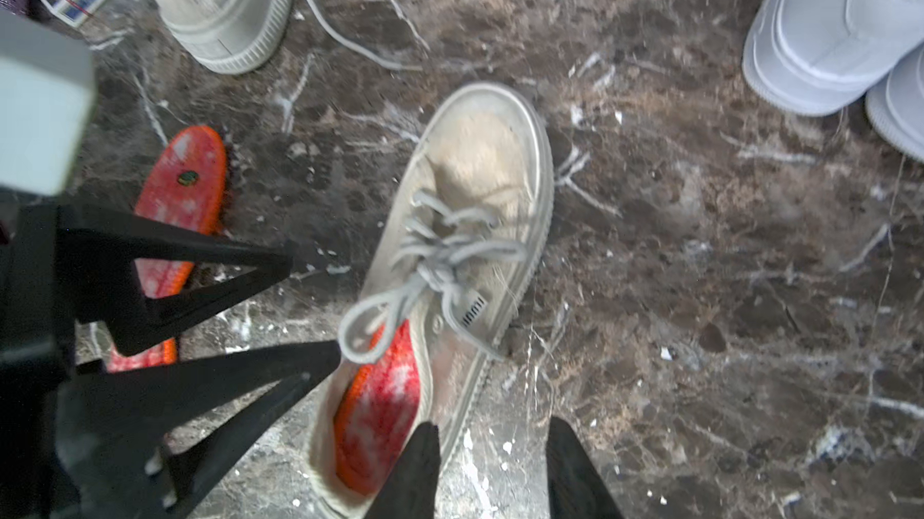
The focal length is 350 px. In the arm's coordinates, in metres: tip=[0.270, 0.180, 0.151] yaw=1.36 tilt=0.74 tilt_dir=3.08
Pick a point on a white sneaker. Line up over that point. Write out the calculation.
White sneaker: at (852, 5)
Going straight down, the gripper lands at: (516, 381)
Gap right in the picture ≈ 0.175 m
Gap up in the picture ≈ 0.177 m
Picture right, in the arm's axes = (cos(yaw), sin(yaw)) = (cos(1.36), sin(1.36)) = (0.209, 0.978)
Picture up, in the arm's axes = (-sin(yaw), cos(yaw)) = (-0.978, 0.209)
Move = gap right · picture right + gap up · picture up = 0.175 · (0.209, 0.978) + 0.177 · (-0.978, 0.209) = (-0.137, 0.208) m
Target = tip + move = (0.270, 0.180) + (-0.137, 0.208) = (0.133, 0.388) m
Distance to move = √((-0.137)² + 0.208²) = 0.249 m
Lined up already (within 0.02 m)? 0.249 ≥ 0.02, so no
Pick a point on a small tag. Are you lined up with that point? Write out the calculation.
Small tag: at (473, 315)
Going straight down, the gripper lands at: (516, 381)
Gap right in the picture ≈ -0.019 m
Gap up in the picture ≈ 0.037 m
Picture right, in the arm's axes = (cos(yaw), sin(yaw)) = (cos(1.36), sin(1.36)) = (0.209, 0.978)
Picture up, in the arm's axes = (-sin(yaw), cos(yaw)) = (-0.978, 0.209)
Move = gap right · picture right + gap up · picture up = -0.019 · (0.209, 0.978) + 0.037 · (-0.978, 0.209) = (-0.040, -0.011) m
Target = tip + move = (0.270, 0.180) + (-0.040, -0.011) = (0.230, 0.169) m
Distance to move = √((-0.040)² + (-0.011)²) = 0.041 m
Lined up (within 0.02 m)? 0.041 ≥ 0.02, so no
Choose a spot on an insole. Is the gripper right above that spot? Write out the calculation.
Insole: at (380, 415)
Going straight down, the gripper lands at: (516, 381)
Gap right in the picture ≈ -0.076 m
Gap up in the picture ≈ -0.014 m
Picture right, in the arm's axes = (cos(yaw), sin(yaw)) = (cos(1.36), sin(1.36)) = (0.209, 0.978)
Picture up, in the arm's axes = (-sin(yaw), cos(yaw)) = (-0.978, 0.209)
Move = gap right · picture right + gap up · picture up = -0.076 · (0.209, 0.978) + (-0.014) · (-0.978, 0.209) = (-0.002, -0.077) m
Target = tip + move = (0.270, 0.180) + (-0.002, -0.077) = (0.268, 0.103) m
Distance to move = √((-0.002)² + (-0.077)²) = 0.077 m
Lined up (within 0.02 m)? 0.077 ≥ 0.02, so no
